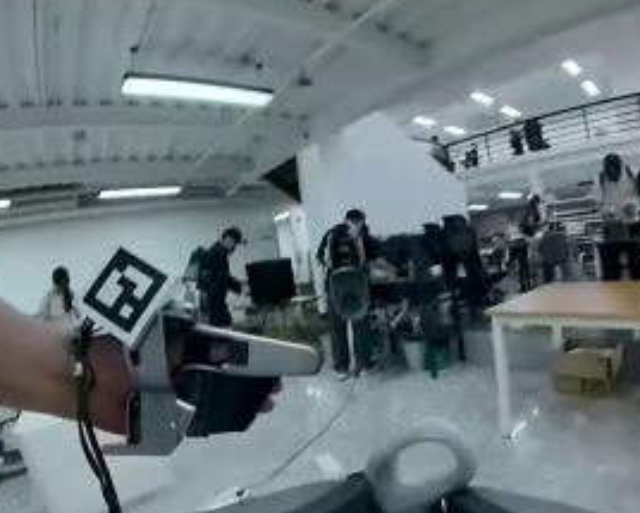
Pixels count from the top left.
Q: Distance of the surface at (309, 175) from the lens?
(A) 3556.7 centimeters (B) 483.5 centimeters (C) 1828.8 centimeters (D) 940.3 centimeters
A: (B)
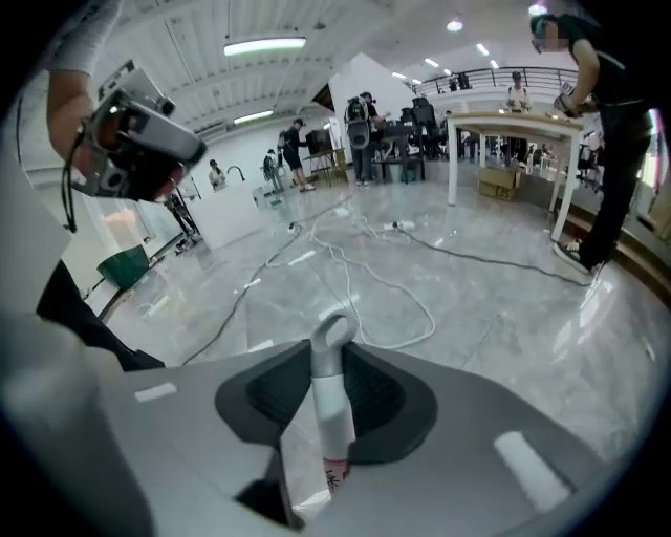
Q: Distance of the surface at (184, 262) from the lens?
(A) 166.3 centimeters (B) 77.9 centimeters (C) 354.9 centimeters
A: (A)
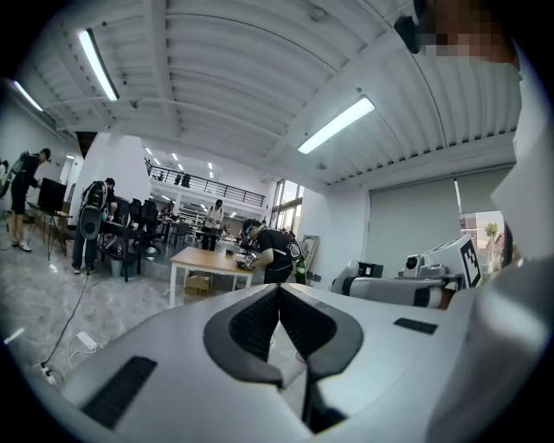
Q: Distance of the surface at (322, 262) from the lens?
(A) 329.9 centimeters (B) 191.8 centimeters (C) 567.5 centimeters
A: (A)
